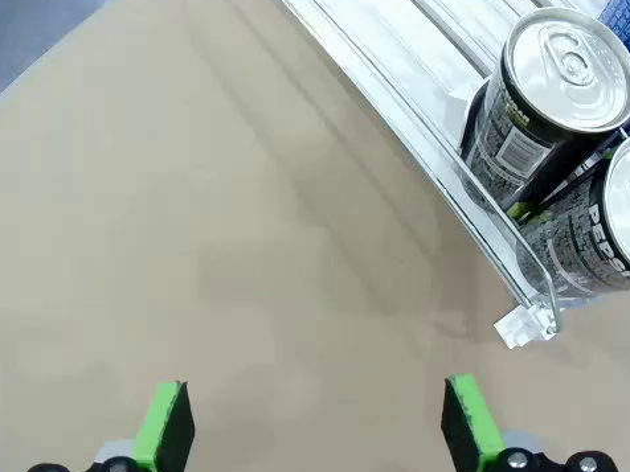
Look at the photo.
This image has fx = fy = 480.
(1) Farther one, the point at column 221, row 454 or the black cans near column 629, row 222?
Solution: point at column 221, row 454
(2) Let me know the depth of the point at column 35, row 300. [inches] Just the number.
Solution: 11.4
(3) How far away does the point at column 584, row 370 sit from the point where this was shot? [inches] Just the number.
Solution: 9.3
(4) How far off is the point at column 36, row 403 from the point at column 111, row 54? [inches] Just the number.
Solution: 10.2
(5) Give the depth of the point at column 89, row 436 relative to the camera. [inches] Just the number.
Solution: 10.5
